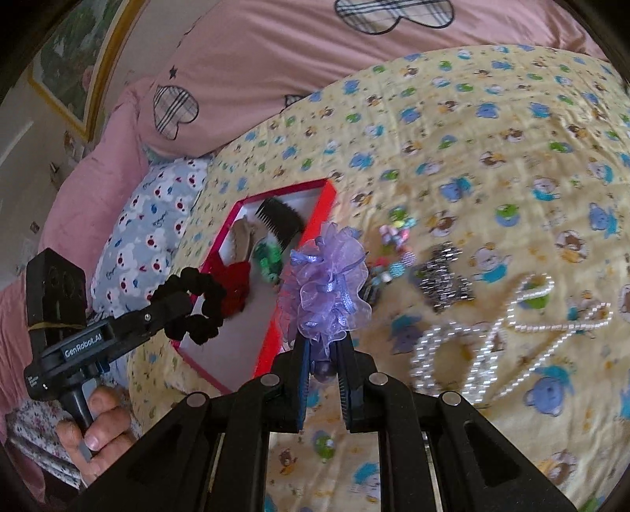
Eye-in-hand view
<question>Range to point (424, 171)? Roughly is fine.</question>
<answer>Its depth is about 25 centimetres.</answer>
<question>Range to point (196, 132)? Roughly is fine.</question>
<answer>Its depth is about 53 centimetres.</answer>
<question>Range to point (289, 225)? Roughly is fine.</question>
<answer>Its depth is about 33 centimetres.</answer>
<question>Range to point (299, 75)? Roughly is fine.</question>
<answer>Its depth is about 38 centimetres.</answer>
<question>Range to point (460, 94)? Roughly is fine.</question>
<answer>Its depth is about 23 centimetres.</answer>
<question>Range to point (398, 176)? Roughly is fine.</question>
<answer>Its depth is about 27 centimetres.</answer>
